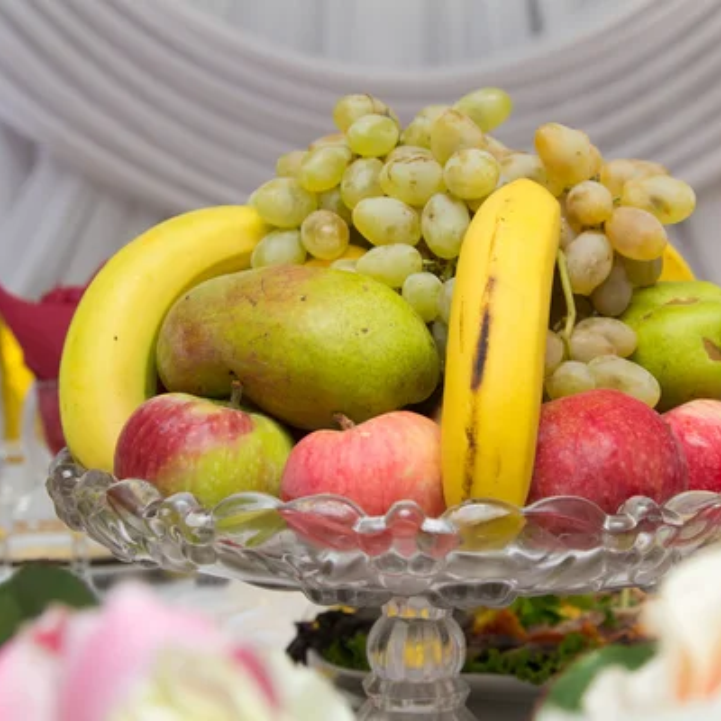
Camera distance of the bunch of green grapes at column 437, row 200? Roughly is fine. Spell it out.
ninety-two centimetres
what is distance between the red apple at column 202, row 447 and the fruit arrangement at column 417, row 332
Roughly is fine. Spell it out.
eleven centimetres
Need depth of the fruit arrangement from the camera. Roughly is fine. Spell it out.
eighty-seven centimetres
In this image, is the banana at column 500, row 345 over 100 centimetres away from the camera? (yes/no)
no
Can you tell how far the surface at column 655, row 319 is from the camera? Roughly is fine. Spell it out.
ninety-one centimetres
